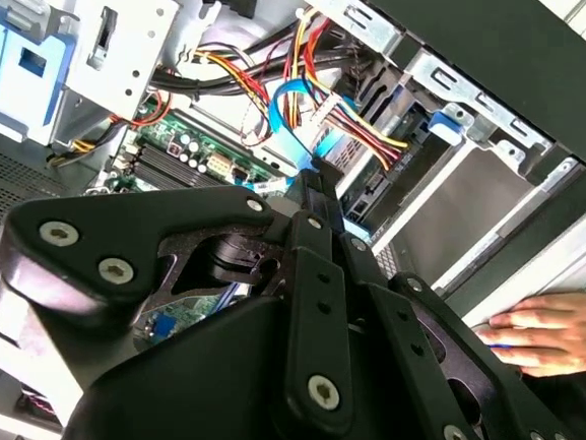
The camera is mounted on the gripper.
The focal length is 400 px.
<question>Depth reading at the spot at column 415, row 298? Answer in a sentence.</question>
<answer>The camera is 11.7 cm from the spot at column 415, row 298.</answer>
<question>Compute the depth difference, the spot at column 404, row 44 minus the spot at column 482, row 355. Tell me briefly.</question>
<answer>By about 6.9 cm.</answer>
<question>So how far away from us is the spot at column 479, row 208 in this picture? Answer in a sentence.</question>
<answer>Its depth is about 26.9 cm.</answer>
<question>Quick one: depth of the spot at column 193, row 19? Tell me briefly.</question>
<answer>Around 26.5 cm.</answer>
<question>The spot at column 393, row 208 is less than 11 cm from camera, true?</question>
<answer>No</answer>
